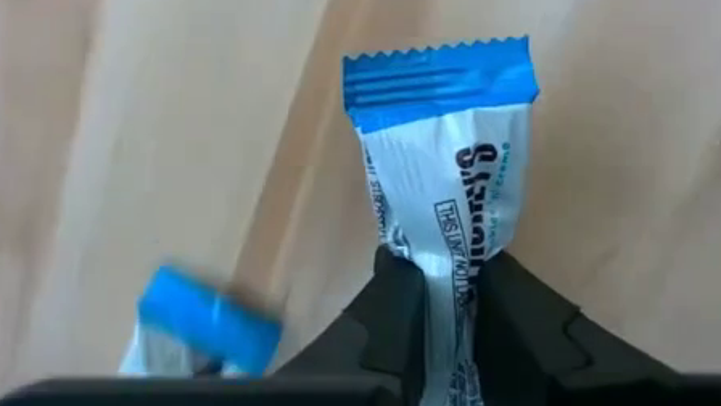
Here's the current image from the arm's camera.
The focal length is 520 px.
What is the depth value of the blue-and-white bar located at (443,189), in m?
0.084 m
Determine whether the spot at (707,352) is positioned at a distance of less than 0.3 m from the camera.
yes
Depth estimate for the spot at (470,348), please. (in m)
0.091 m
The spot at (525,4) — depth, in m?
0.104 m
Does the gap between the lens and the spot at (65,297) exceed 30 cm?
no
